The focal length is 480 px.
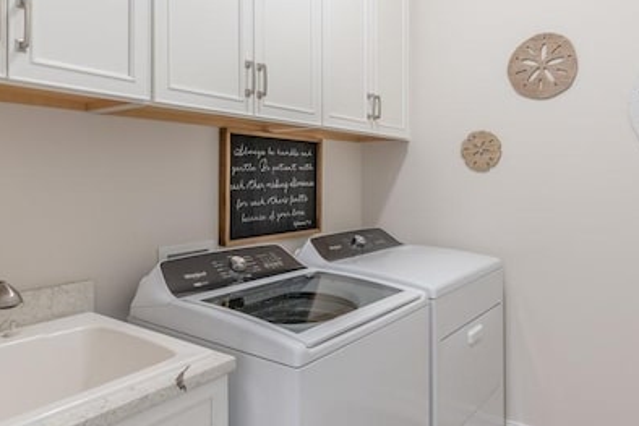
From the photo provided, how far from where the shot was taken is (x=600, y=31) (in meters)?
1.94

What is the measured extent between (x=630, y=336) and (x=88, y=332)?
80.0 inches

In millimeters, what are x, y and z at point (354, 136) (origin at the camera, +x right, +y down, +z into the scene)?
(180, -394, 2401)

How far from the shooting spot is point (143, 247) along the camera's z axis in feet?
5.41

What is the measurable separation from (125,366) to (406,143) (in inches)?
69.8

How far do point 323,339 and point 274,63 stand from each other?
0.92 meters

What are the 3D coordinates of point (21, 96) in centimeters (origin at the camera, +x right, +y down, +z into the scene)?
(-76, -30, 123)

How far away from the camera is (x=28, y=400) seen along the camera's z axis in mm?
1239

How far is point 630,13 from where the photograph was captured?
1.87m

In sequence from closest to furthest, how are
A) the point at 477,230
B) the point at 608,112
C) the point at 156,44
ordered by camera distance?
the point at 156,44 → the point at 608,112 → the point at 477,230

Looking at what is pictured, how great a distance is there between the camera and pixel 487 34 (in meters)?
2.24

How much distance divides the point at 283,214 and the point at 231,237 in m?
0.33

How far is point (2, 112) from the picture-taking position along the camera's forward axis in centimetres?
128

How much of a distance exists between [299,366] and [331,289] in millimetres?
550

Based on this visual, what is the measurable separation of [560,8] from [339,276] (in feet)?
5.04

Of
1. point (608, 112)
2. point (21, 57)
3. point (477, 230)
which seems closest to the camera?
point (21, 57)

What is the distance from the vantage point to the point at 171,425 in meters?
1.03

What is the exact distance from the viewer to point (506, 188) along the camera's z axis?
2.24 metres

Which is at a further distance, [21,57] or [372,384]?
[372,384]

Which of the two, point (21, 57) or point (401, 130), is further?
point (401, 130)

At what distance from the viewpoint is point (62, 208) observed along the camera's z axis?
143 cm

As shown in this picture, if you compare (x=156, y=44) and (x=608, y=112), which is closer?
(x=156, y=44)

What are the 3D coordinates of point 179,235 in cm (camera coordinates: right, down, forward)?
(-51, 8, 176)
